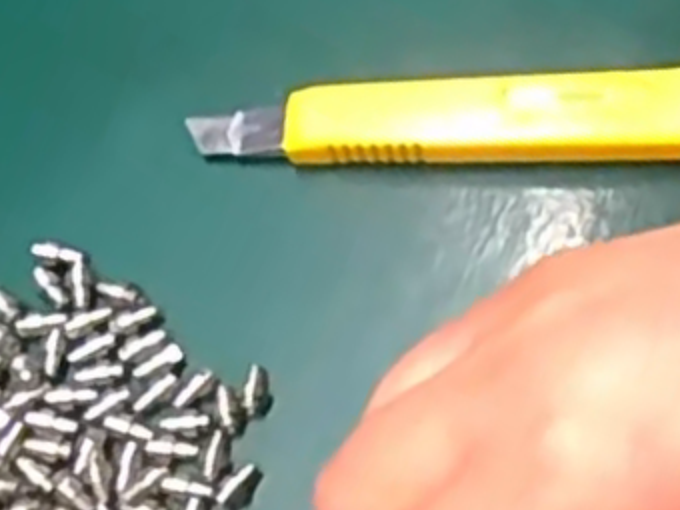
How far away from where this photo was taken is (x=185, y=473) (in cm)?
24.7

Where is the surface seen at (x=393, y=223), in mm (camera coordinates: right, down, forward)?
(12, -7, 266)

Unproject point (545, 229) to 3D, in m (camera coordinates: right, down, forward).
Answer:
(0.043, -0.005, 0.255)

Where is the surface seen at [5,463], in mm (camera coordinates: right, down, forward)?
(-64, 41, 253)

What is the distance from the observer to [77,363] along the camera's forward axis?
260 mm

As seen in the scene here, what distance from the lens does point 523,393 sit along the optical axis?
17.7 centimetres

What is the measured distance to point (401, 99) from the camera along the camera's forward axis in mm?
261

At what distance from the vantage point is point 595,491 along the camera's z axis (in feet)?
0.547

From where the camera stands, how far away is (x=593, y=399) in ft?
0.554

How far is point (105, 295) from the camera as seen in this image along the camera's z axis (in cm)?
26.4

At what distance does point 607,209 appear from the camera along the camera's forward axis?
0.254 meters

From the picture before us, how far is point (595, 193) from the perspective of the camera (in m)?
0.255
